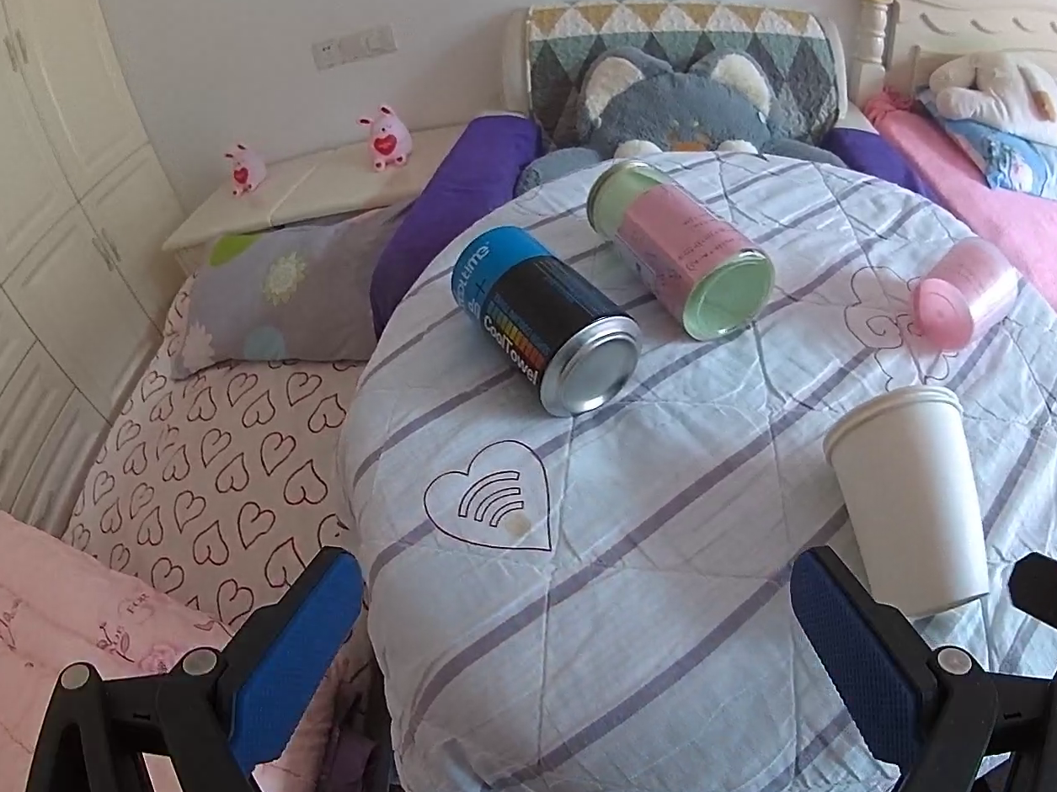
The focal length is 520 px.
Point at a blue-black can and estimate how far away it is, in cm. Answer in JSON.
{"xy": [577, 347], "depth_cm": 24.9}
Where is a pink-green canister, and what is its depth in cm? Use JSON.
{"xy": [708, 274], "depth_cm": 27.5}
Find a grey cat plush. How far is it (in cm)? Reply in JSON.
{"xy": [637, 108], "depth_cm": 86.5}
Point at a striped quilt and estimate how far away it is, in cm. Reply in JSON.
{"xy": [595, 655], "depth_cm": 20.4}
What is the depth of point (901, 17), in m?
0.797
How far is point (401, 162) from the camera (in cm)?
114.2
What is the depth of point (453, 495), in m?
0.260
